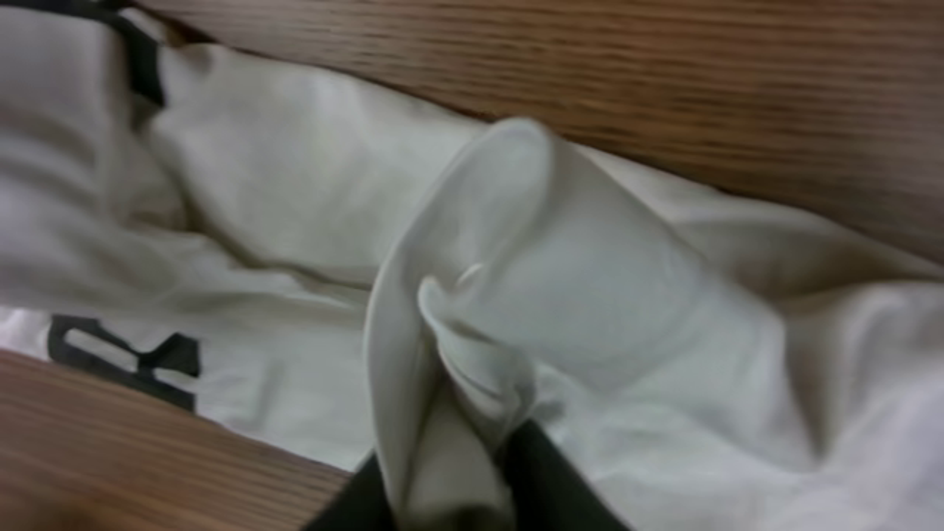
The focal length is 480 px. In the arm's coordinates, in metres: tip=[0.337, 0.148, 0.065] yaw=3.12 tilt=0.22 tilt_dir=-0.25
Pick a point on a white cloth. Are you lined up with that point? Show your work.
White cloth: at (630, 307)
Going straight down, the gripper lands at: (517, 284)
Gap right in the image ≈ 0.032 m
Gap up in the image ≈ 0.016 m (measured parallel to the ground, though from here the point appears below the landing spot)
Image right, in the arm's axes = (cos(yaw), sin(yaw)) = (cos(3.12), sin(3.12)) = (-1.000, 0.022)
Image up, in the arm's axes = (-sin(yaw), cos(yaw)) = (-0.022, -1.000)
Move = gap right × image right + gap up × image up = 0.032 × (-1.000, 0.022) + 0.016 × (-0.022, -1.000) = (-0.032, -0.015) m
Goal = tip + move = (0.337, 0.148) + (-0.032, -0.015) = (0.305, 0.133) m
Length of the move = √((-0.032)² + (-0.015)²) = 0.035 m
Lined up (within 0.02 m)? 0.035 ≥ 0.02, so no
